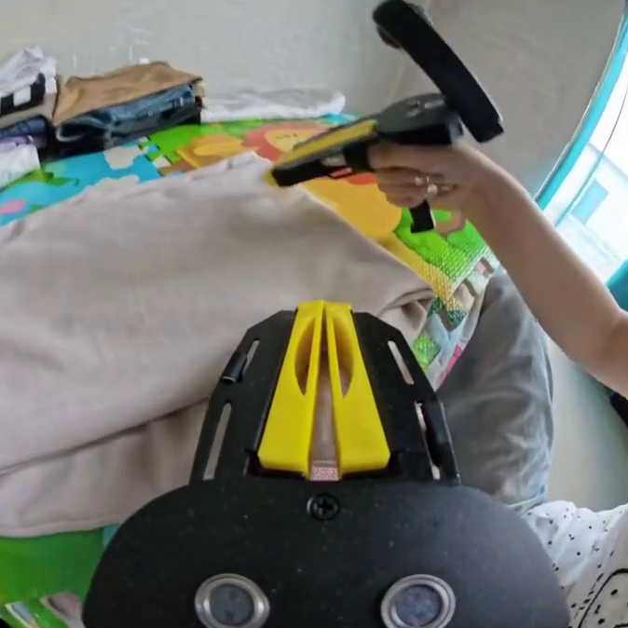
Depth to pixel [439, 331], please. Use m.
0.246 m or so.
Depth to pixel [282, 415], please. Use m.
0.074 m or so.
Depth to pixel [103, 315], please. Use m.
0.163 m or so.
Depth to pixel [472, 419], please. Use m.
0.340 m or so.
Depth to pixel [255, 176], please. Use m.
0.315 m or so.
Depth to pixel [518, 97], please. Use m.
0.833 m or so.
